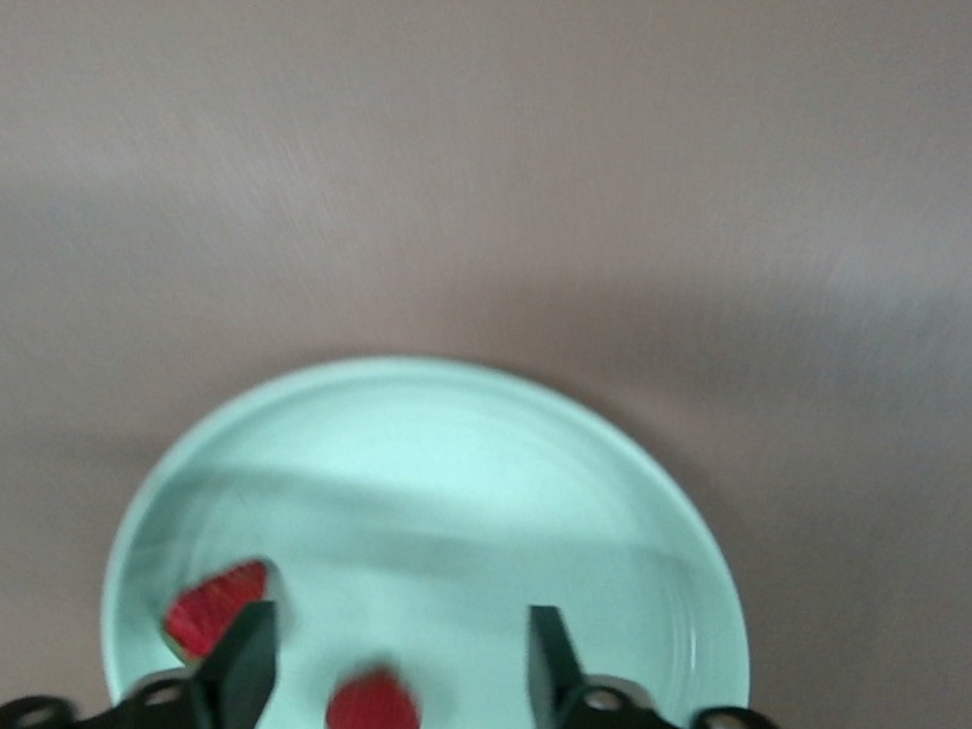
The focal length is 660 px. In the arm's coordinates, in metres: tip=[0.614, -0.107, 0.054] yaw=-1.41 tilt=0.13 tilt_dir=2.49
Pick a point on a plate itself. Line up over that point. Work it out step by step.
Plate itself: at (427, 497)
Where the gripper would land: (425, 569)
Offset right in the picture ≈ 0.001 m
Offset up in the picture ≈ 0.025 m
Picture right, in the arm's axes = (cos(yaw), sin(yaw)) = (cos(-1.41), sin(-1.41)) = (0.160, -0.987)
Picture up, in the arm's axes = (-sin(yaw), cos(yaw)) = (0.987, 0.160)
Move = offset right × picture right + offset up × picture up = 0.001 × (0.160, -0.987) + 0.025 × (0.987, 0.160) = (0.025, 0.003) m
Target = tip + move = (0.614, -0.107) + (0.025, 0.003) = (0.639, -0.104) m
Length of the move = √(0.025² + 0.003²) = 0.025 m
Already lined up (within 0.02 m)? 0.025 ≥ 0.02, so no
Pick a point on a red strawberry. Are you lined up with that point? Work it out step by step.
Red strawberry: at (202, 613)
Where the gripper would land: (425, 569)
Offset right in the picture ≈ -0.068 m
Offset up in the picture ≈ -0.006 m
Picture right, in the arm's axes = (cos(yaw), sin(yaw)) = (cos(-1.41), sin(-1.41)) = (0.160, -0.987)
Picture up, in the arm's axes = (-sin(yaw), cos(yaw)) = (0.987, 0.160)
Move = offset right × picture right + offset up × picture up = -0.068 × (0.160, -0.987) + (-0.006) × (0.987, 0.160) = (-0.017, 0.066) m
Target = tip + move = (0.614, -0.107) + (-0.017, 0.066) = (0.597, -0.041) m
Length of the move = √((-0.017)² + 0.066²) = 0.068 m
Lined up (within 0.02 m)? 0.068 ≥ 0.02, so no
